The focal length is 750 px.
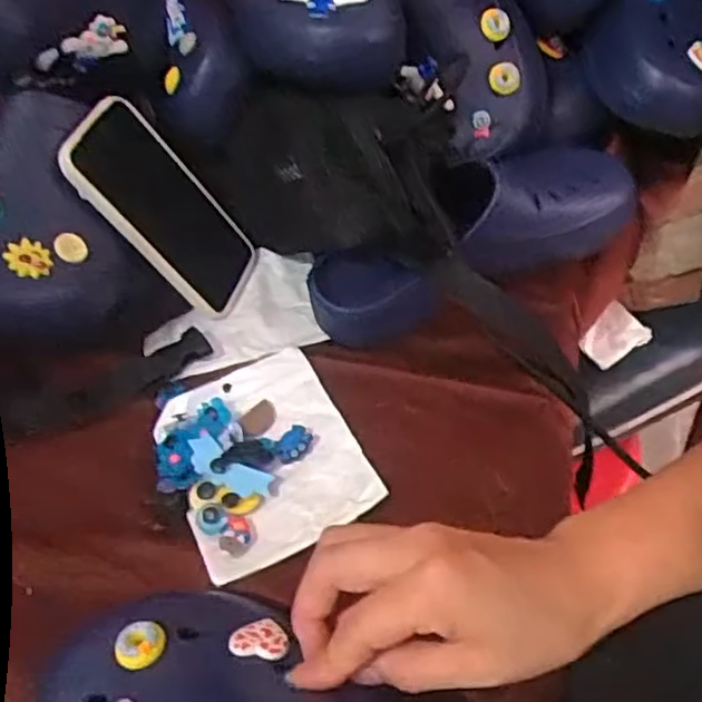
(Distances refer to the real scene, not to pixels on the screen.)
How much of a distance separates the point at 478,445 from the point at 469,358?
70 millimetres

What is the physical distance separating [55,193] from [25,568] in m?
0.24

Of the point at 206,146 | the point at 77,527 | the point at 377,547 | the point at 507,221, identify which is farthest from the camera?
the point at 206,146

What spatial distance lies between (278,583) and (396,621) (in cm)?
14.2

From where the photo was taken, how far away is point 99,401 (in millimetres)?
538

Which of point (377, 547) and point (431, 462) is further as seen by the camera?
point (431, 462)

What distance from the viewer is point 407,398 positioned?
51.4cm

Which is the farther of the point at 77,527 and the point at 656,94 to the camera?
the point at 656,94

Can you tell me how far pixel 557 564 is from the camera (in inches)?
12.93

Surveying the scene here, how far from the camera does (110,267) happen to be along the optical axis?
1.678ft

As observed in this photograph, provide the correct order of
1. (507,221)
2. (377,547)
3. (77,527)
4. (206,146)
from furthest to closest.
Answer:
(206,146) → (507,221) → (77,527) → (377,547)

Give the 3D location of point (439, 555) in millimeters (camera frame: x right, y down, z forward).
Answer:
(37, 86, 317)

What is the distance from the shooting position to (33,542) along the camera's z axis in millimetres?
475

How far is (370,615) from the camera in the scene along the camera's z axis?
0.32m

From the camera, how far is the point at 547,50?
0.65m

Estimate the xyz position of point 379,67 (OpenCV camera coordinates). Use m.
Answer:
(0.020, -0.199, 0.528)

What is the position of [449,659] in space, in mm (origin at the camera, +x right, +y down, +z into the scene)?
(42, 131, 319)

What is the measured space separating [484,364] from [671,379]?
29.5 centimetres

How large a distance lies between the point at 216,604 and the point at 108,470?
0.483 feet

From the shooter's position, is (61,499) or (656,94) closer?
(61,499)

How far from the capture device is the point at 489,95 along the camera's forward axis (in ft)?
1.96

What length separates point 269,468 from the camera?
48.3 cm

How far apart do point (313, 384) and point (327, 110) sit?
0.638ft
